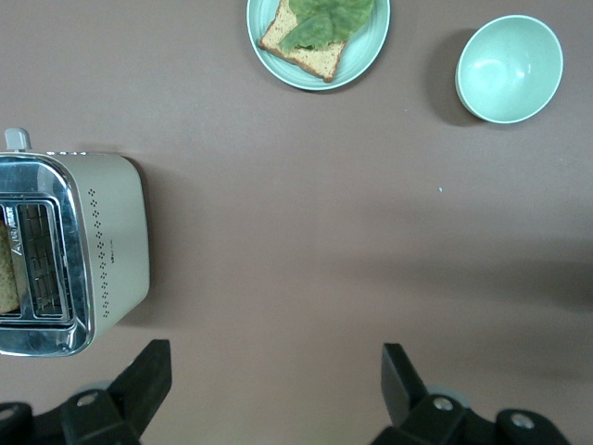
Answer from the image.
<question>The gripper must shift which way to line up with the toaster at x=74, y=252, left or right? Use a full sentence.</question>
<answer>The side of the gripper that the toaster at x=74, y=252 is on is the left.</answer>
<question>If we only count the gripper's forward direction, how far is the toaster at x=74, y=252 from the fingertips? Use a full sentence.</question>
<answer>Along the gripper's pointing direction, the toaster at x=74, y=252 lies ahead of the fingertips by 0.256 metres.</answer>
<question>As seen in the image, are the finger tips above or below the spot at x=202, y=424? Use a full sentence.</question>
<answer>In the image, the finger tips are above the spot at x=202, y=424.</answer>
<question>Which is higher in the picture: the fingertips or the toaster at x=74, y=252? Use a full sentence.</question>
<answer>In the picture, the toaster at x=74, y=252 appears higher than the fingertips.</answer>
